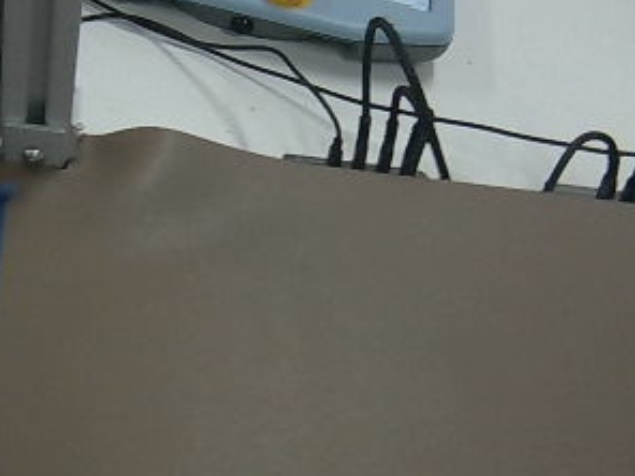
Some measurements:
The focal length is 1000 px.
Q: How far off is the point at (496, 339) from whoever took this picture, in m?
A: 0.442 m.
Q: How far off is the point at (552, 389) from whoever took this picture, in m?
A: 0.431 m.
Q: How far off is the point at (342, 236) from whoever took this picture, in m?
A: 0.459 m.
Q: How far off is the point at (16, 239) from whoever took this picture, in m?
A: 0.404 m.
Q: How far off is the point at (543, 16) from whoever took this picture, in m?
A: 0.856 m.
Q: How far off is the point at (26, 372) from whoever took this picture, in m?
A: 0.363 m.
